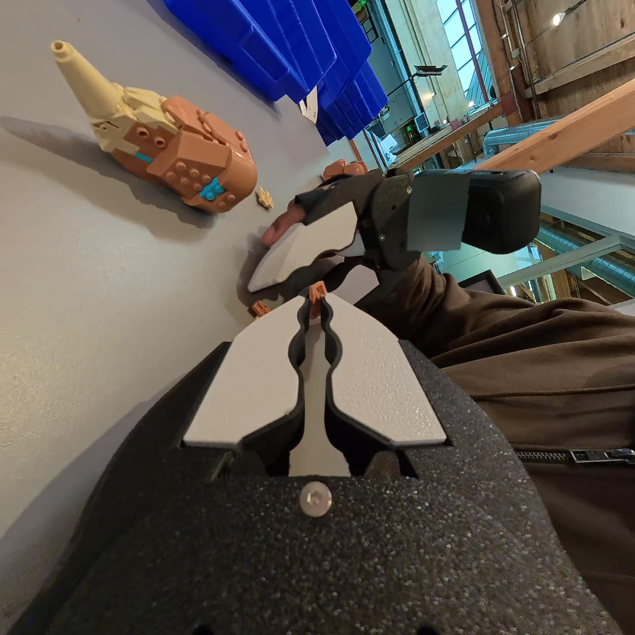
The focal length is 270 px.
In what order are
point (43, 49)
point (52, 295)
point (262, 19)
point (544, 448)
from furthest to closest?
point (262, 19), point (544, 448), point (43, 49), point (52, 295)

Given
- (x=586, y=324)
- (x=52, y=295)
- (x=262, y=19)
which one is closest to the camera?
(x=52, y=295)

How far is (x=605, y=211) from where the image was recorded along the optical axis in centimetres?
279.6

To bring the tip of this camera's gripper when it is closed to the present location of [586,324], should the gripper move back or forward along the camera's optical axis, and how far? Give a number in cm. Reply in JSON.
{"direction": "forward", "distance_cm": 15.9}

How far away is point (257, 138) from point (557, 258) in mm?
3358

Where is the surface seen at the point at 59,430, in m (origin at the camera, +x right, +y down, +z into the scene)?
(-0.083, 0.036, 0.086)

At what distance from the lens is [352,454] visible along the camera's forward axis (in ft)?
0.240

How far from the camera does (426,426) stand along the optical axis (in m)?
0.067

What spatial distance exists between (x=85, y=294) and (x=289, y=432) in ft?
0.327

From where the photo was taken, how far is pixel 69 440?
0.285 feet

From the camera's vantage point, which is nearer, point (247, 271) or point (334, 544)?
point (334, 544)

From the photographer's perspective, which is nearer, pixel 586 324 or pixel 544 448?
pixel 544 448

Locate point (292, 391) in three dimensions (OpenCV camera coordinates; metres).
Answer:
(-0.007, 0.021, 0.076)

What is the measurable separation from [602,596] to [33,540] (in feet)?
0.951

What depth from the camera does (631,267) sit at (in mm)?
2881

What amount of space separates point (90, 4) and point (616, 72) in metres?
5.146

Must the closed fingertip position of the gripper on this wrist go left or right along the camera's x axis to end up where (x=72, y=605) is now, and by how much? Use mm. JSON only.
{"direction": "left", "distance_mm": 35}

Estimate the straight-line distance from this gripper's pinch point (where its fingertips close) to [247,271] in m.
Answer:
0.079

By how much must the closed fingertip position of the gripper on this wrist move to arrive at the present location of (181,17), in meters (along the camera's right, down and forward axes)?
(-0.125, -0.268, 0.102)

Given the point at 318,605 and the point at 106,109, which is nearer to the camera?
the point at 318,605

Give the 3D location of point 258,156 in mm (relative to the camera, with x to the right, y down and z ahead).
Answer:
(-64, -173, 285)

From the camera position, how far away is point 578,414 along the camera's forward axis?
0.241 m

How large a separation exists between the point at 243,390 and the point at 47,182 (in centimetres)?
12.1

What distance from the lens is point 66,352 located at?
95 mm

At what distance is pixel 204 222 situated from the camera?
0.179 m

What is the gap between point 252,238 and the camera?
0.720ft

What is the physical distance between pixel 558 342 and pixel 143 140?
0.424 m
